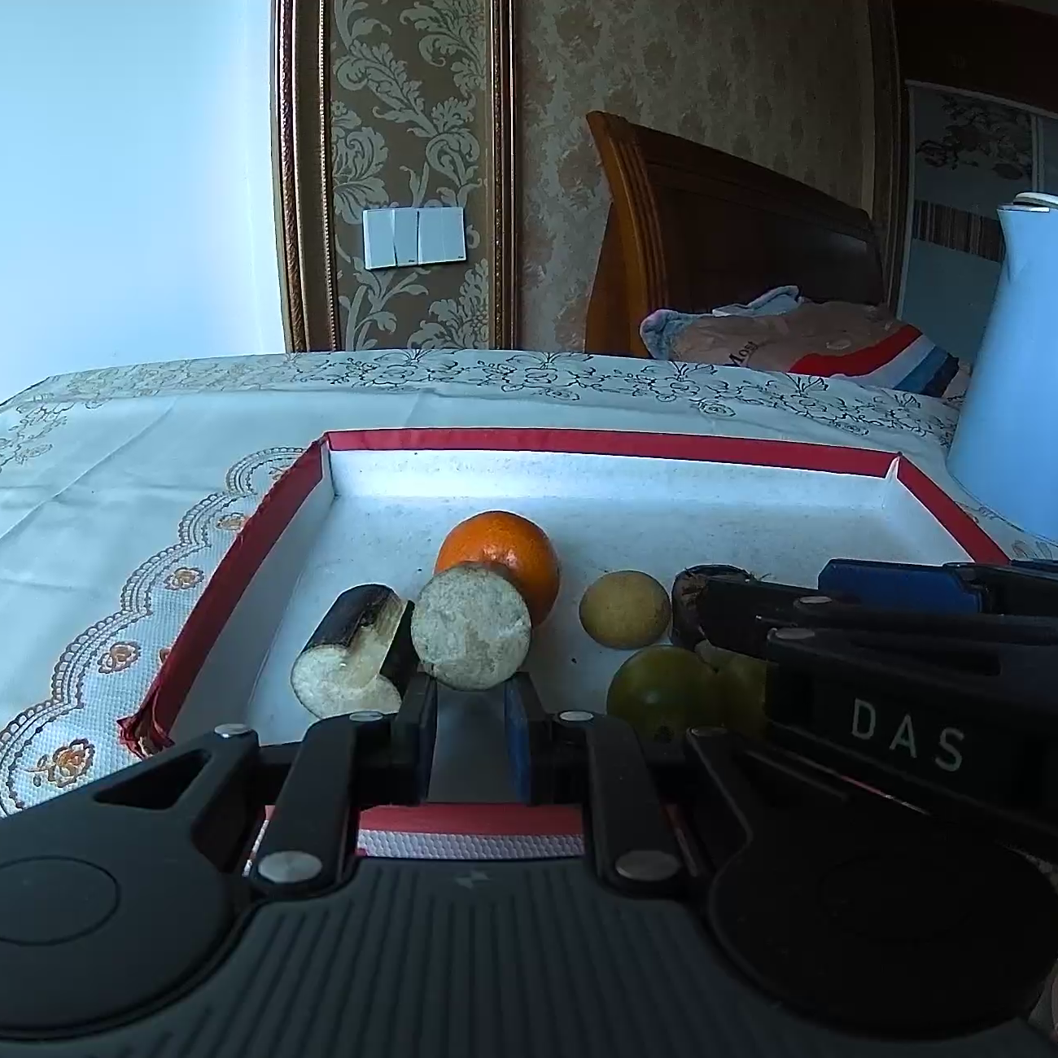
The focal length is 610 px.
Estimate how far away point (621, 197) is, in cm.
100.5
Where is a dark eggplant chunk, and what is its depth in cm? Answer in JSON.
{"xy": [356, 662], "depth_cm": 16.1}
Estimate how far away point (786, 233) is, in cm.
140.4
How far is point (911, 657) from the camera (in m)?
0.08
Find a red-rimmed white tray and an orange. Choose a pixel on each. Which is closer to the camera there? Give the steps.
Red-rimmed white tray: pixel (370, 504), depth ≈ 29.5 cm
Orange: pixel (497, 538), depth ≈ 20.3 cm
Comparison: 20.3 < 29.5
Answer: orange
